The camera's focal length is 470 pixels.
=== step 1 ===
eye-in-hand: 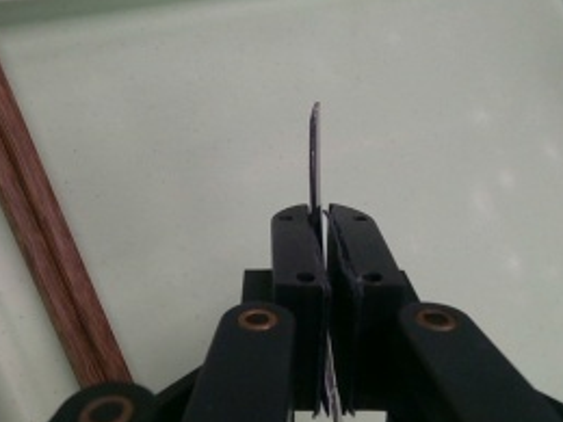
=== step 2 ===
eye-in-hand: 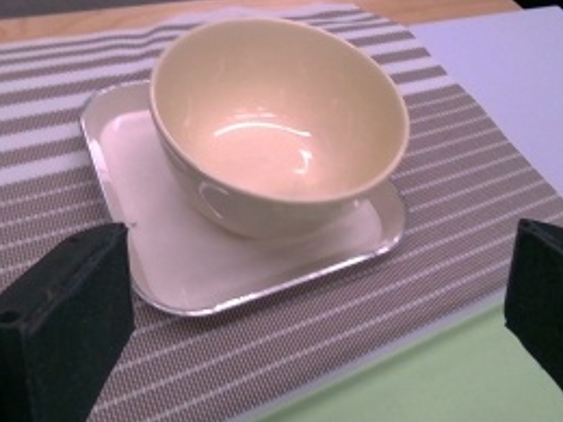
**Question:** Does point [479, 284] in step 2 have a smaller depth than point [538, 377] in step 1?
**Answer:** No

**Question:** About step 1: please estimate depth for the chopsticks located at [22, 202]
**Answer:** 12.9 centimeters

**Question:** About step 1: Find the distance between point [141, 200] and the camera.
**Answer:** 14.9 centimeters

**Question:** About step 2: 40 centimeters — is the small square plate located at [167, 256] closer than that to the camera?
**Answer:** Yes

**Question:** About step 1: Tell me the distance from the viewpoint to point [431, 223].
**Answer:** 20.1 centimeters

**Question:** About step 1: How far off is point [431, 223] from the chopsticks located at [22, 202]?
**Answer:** 15.4 centimeters

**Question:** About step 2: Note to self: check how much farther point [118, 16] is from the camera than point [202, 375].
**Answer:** 16.7 centimeters

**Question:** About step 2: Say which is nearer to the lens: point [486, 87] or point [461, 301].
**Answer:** Point [461, 301]

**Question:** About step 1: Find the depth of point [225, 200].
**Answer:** 16.2 centimeters

